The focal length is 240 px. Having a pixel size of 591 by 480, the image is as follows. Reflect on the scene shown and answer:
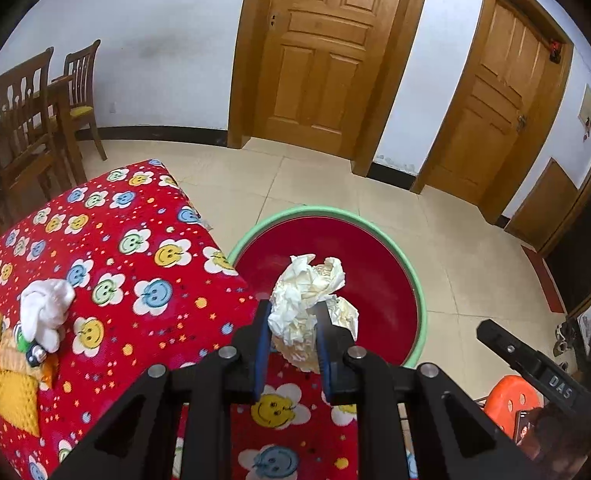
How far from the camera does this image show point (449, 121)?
1.150 m

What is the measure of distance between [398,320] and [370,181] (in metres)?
1.402

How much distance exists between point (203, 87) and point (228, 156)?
52.8 centimetres

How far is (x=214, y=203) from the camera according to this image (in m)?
1.124

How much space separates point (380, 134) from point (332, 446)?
1.541 meters

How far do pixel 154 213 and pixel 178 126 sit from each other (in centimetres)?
159.7

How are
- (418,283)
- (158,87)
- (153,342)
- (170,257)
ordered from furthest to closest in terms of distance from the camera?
(158,87) > (418,283) > (170,257) > (153,342)

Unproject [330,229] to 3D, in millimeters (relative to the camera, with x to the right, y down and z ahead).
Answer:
(49, -14, 332)

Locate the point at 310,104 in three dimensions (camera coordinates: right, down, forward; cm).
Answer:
(10.4, -94.5, 146.6)

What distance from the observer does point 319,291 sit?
120 mm

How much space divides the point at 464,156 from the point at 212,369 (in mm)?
2054

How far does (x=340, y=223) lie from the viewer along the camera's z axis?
32.5 cm

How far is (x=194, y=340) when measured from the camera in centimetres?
15.3

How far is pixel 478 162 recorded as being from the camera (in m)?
1.434

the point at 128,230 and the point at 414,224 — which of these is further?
the point at 414,224

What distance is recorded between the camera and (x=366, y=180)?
5.012 ft

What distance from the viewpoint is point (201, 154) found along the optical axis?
56.68 inches

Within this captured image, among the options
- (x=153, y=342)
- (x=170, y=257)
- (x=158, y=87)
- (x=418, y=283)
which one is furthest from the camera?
(x=158, y=87)

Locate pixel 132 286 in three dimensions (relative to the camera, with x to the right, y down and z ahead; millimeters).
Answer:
(-143, 40, 170)

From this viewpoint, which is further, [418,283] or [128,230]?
[418,283]

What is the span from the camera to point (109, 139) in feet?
4.891

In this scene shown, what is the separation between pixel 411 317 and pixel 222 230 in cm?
89.1

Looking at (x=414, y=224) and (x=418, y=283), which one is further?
(x=414, y=224)
